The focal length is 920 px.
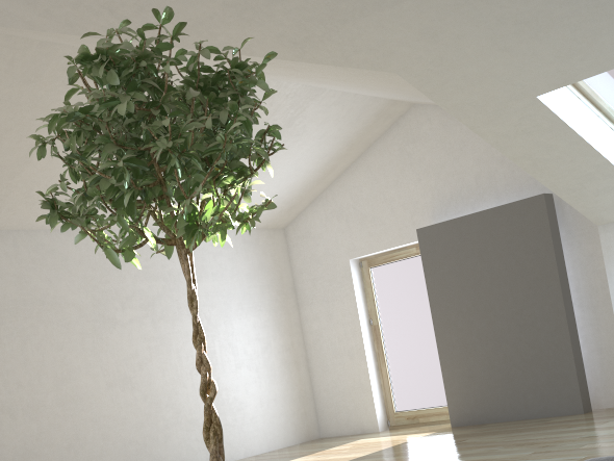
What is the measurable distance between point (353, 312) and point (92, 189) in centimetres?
891

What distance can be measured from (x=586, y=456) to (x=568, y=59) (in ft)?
8.63

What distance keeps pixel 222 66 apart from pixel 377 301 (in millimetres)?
8723

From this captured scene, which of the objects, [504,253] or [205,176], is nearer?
[205,176]

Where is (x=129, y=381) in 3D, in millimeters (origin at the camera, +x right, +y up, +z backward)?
(-1900, -1614, -9830)

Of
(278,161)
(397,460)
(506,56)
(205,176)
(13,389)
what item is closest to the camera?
(205,176)

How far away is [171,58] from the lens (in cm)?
256

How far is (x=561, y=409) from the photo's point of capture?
9131 millimetres

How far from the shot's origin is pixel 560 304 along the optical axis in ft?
30.0

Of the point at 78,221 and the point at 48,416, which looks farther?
the point at 48,416

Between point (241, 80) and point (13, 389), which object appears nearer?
point (241, 80)

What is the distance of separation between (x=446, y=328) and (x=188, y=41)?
502 centimetres

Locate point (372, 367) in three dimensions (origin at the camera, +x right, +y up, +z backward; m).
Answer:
(0.80, -1.69, -11.27)

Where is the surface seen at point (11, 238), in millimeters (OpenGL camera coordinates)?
(-2907, -92, -9248)

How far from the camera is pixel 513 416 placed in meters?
9.50

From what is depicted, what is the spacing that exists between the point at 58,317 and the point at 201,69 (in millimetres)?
7058

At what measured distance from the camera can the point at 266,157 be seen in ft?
8.85

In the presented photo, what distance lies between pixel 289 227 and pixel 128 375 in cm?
323

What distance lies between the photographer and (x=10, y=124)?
25.9 feet

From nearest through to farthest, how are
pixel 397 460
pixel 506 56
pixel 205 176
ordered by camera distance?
pixel 205 176 → pixel 506 56 → pixel 397 460

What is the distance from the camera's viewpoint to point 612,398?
9098 millimetres

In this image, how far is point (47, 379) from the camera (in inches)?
360

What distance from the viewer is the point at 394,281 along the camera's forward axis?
36.8ft
